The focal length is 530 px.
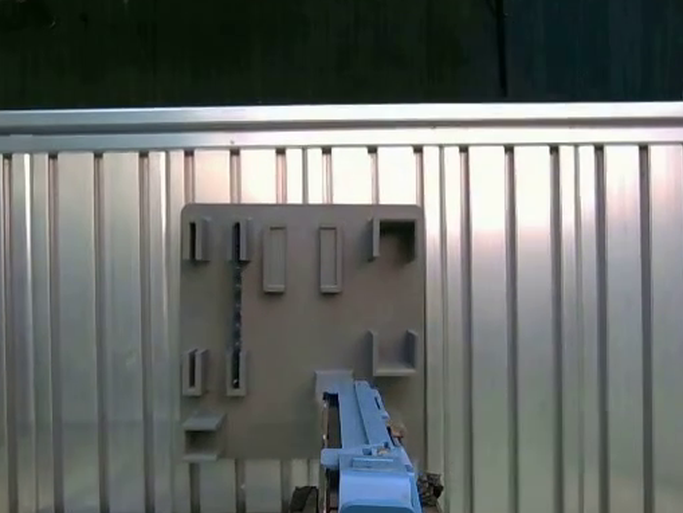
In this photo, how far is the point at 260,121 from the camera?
0.462 metres

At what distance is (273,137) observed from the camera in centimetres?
46.2

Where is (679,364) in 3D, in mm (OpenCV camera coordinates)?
(298, 95, 464)

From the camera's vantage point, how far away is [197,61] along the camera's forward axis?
1.286m

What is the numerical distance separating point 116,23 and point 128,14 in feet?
0.120

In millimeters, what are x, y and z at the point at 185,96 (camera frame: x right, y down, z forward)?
(-372, -382, 1280)

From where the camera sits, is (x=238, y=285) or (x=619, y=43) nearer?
(x=238, y=285)

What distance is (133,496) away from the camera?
1.447ft

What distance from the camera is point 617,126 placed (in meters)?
0.473

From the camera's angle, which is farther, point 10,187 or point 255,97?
point 255,97

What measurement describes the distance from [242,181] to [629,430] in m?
0.402

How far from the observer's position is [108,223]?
1.487 feet

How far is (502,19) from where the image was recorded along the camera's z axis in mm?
1246

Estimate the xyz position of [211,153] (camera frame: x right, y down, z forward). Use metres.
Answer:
(-0.112, -0.088, 0.459)

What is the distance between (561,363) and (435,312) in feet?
0.393

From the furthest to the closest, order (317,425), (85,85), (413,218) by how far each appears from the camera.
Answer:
(85,85)
(317,425)
(413,218)

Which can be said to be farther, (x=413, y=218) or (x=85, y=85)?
(x=85, y=85)

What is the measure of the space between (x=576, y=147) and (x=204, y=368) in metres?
0.373

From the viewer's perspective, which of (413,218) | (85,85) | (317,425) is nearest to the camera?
(413,218)

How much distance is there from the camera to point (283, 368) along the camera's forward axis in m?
0.443

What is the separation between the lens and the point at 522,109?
0.469 metres

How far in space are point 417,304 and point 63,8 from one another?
1277 mm

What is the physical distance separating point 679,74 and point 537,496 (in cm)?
128.0
